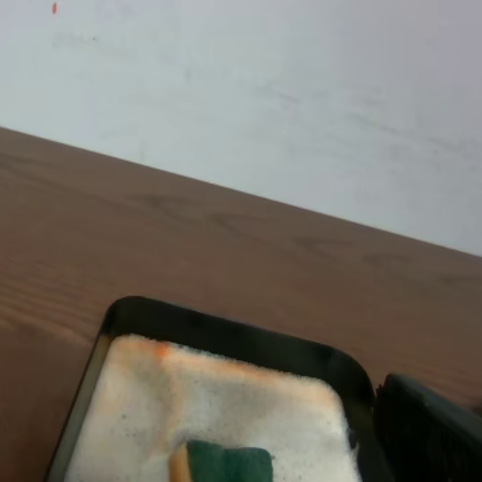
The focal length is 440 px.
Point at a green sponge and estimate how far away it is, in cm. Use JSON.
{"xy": [202, 462], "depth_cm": 22.7}
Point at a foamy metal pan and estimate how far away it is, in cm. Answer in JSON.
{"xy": [143, 316], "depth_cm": 31.4}
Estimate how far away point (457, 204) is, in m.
0.60
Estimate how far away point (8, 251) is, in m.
0.38
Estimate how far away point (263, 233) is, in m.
0.52
